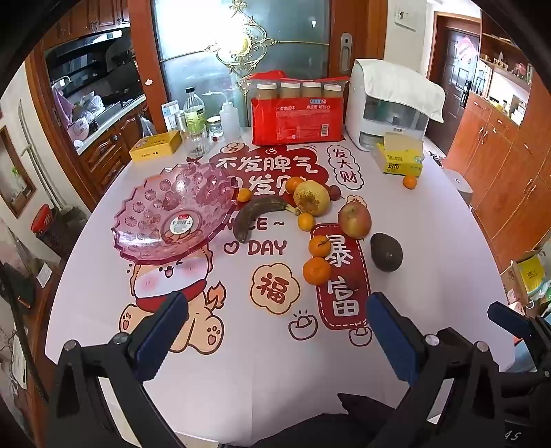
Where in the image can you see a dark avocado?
[386,252]

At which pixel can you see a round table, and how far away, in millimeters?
[103,293], 326 millimeters

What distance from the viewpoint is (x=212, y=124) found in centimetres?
64.5

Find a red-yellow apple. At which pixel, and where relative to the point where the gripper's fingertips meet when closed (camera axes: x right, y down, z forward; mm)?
(355, 221), offset (145, -57, 230)

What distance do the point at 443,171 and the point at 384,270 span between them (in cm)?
54.9

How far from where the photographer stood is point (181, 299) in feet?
0.334

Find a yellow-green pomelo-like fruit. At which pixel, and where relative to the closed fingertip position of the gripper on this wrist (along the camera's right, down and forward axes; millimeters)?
(312,198), offset (71, -101, 261)

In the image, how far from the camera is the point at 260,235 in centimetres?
41.0

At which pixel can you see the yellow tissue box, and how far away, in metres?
[401,159], 0.491 metres

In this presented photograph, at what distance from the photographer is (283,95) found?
1.654ft

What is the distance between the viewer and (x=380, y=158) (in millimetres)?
538

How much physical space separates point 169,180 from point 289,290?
375mm

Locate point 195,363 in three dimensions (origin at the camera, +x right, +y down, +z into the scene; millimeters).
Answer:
(-121, 198, 263)

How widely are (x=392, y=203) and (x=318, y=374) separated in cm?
41.0

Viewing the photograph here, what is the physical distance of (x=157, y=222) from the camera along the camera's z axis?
1.420ft

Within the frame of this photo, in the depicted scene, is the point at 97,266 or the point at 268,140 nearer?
the point at 97,266

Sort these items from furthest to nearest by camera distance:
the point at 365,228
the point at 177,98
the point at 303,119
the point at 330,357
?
the point at 177,98 → the point at 303,119 → the point at 365,228 → the point at 330,357

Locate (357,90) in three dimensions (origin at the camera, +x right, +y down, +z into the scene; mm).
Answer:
(240, -414, 478)

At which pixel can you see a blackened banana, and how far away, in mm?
(257, 215), 430 mm

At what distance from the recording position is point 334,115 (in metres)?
0.559

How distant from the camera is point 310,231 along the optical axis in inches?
16.23

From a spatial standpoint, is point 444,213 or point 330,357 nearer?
point 330,357

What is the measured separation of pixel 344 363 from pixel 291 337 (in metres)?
0.091
